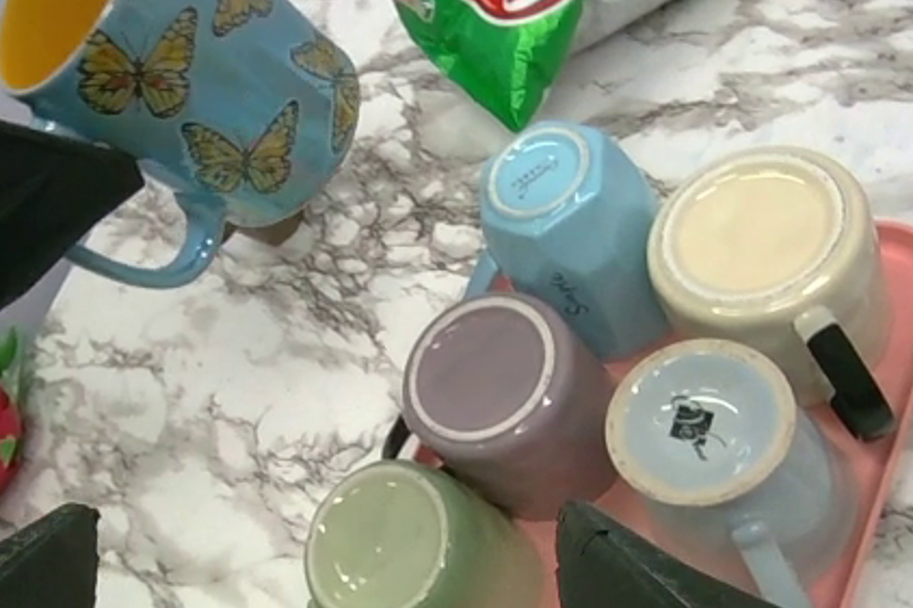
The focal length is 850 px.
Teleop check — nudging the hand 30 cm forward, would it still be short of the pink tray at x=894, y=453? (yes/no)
no
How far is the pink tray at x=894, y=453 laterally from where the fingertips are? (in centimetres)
22.6 cm right
